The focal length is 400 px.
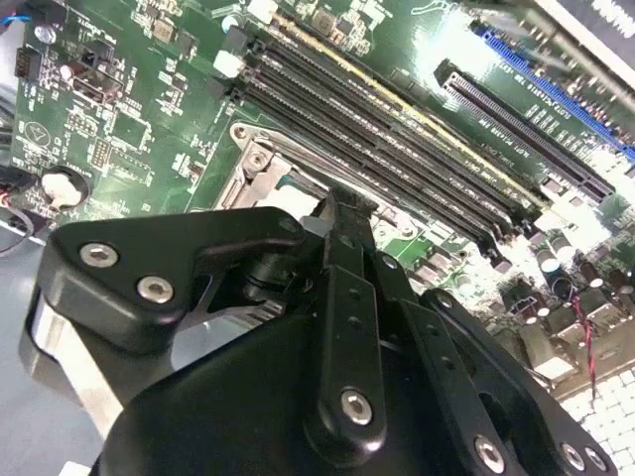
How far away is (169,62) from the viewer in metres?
0.163

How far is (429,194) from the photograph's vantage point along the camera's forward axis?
0.607ft

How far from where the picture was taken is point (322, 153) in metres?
0.178

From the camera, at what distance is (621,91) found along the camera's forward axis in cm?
8.7

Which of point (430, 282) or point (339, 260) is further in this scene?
point (430, 282)

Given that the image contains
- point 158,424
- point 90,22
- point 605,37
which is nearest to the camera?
point 158,424

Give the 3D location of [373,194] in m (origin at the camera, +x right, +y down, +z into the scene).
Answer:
(0.027, -0.020, 0.186)

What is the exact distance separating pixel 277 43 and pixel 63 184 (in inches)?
5.19

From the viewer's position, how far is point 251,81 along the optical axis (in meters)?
0.161

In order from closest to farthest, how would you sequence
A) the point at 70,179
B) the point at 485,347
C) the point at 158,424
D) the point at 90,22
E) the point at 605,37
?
1. the point at 158,424
2. the point at 605,37
3. the point at 485,347
4. the point at 90,22
5. the point at 70,179

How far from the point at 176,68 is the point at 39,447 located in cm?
16.7

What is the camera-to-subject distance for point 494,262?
7.22 inches

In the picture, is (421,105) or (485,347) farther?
(421,105)

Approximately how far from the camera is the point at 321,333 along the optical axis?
0.077 m

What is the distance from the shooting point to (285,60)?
154mm

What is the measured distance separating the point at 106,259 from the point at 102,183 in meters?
0.153

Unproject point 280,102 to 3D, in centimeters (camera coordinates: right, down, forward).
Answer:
(-1.5, -5.6, 16.6)

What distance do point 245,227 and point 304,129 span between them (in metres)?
0.082

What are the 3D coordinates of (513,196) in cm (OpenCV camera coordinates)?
(9.0, -1.8, 17.8)

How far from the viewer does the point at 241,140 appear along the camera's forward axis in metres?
0.177

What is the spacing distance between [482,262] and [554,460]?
5.48 inches

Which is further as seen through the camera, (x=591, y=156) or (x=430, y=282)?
(x=430, y=282)

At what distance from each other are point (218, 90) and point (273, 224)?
0.226ft
